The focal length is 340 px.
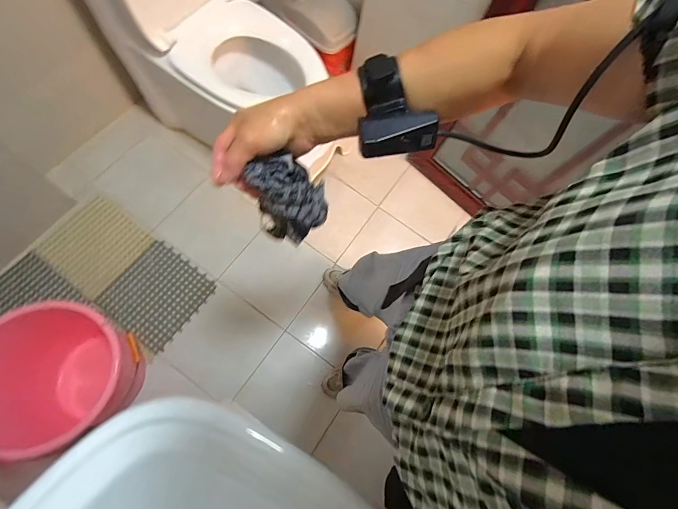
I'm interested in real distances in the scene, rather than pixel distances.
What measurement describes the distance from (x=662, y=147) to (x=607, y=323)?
0.089m

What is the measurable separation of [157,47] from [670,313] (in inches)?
41.31

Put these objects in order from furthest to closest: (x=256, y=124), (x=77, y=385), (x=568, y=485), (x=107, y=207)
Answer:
(x=107, y=207)
(x=77, y=385)
(x=256, y=124)
(x=568, y=485)

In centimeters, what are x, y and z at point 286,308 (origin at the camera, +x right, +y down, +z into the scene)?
(-17.9, 18.4, 115.2)

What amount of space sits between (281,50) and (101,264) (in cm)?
83.7

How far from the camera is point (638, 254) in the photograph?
5.46 inches

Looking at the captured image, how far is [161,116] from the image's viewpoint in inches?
44.02

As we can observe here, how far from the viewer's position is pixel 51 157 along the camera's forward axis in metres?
1.009

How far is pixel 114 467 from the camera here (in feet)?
0.994

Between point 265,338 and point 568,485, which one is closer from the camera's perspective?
point 568,485

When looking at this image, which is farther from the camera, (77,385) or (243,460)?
(77,385)

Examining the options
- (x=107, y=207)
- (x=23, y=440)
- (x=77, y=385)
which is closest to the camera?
(x=23, y=440)

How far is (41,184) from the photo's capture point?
102.3 centimetres

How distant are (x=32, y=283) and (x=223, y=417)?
1003 mm

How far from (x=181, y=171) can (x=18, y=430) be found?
811 millimetres

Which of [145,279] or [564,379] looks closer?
[564,379]

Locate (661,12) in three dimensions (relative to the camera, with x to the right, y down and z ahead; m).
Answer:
(0.171, -0.128, 0.180)

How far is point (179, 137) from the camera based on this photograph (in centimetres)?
116.3

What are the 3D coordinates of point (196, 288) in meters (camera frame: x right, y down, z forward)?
(-0.463, 0.109, 1.102)

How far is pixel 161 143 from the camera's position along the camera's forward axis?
113.2 cm

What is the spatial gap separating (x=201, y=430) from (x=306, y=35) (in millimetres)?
1121

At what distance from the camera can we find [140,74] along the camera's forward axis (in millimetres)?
942

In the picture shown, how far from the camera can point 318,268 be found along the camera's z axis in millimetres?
1194
